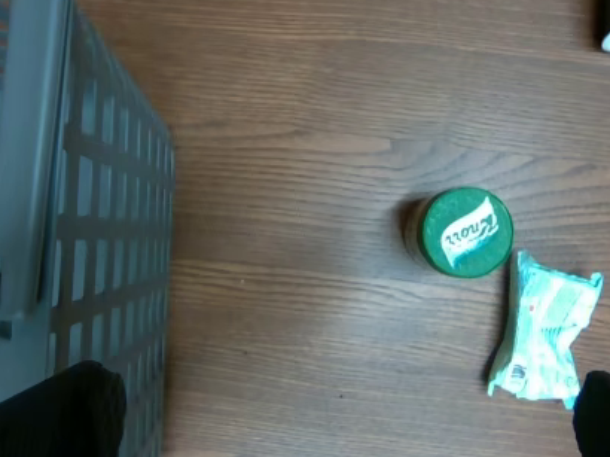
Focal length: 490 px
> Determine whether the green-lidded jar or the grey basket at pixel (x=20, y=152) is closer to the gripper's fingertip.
The answer is the grey basket.
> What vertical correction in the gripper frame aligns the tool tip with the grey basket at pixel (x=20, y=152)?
Go 2.6 cm up.
